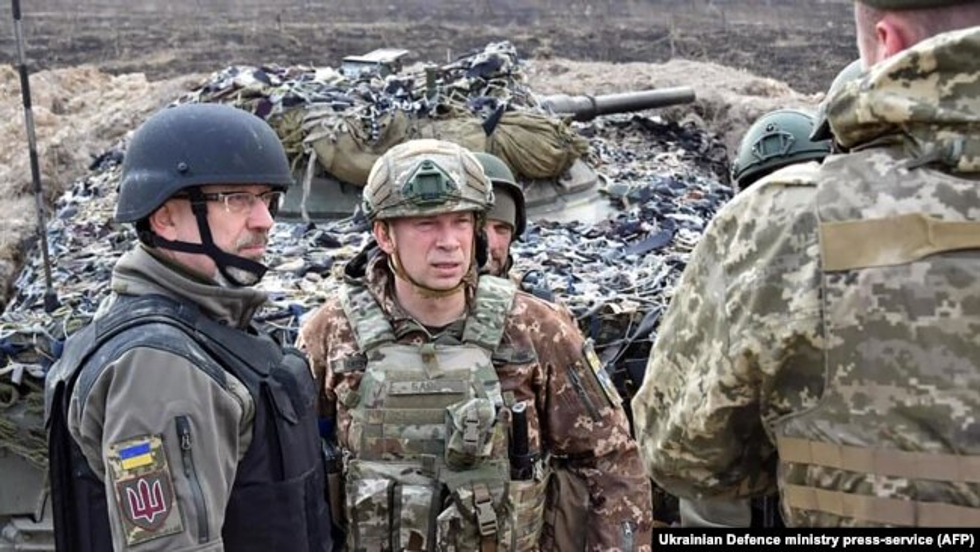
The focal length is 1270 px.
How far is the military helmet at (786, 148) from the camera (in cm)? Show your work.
Edge pixels: (732, 180), (830, 143)
Physical span: about 36.8 cm
Apparent span = sqrt((830 - 732)^2 + (180 - 143)^2) = 105 px
Distance = focal length * physical span / apparent span = 1270 * 36.8 / 105 = 445.1 cm
